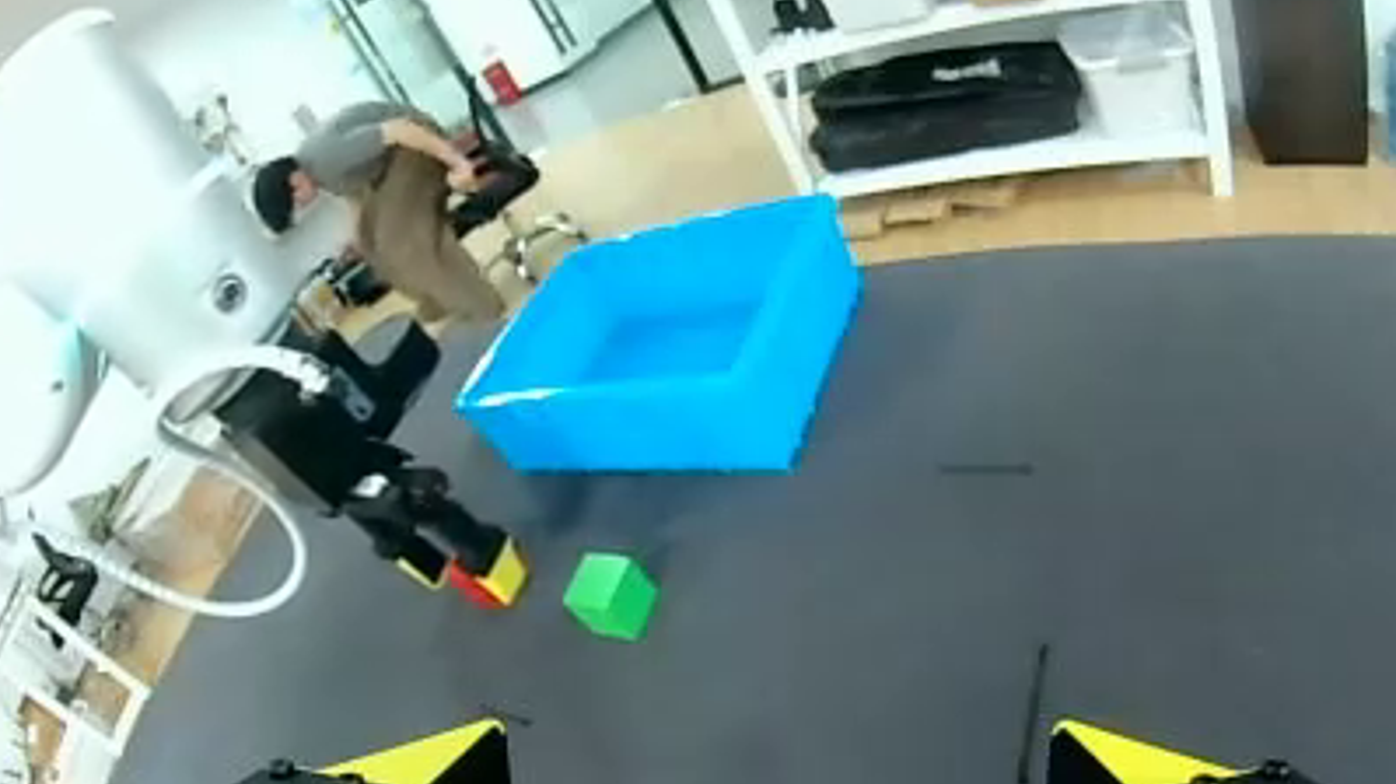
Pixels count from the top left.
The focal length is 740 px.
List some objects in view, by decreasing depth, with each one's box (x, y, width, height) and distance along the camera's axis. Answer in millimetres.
black bag: [812, 42, 269, 130], 1722 mm
white metal shelf: [819, 130, 392, 70], 1568 mm
clear plastic storage box: [1060, 10, 140, 126], 1377 mm
blue plastic bin: [455, 196, 406, 276], 501 mm
green cube: [563, 553, 95, 87], 345 mm

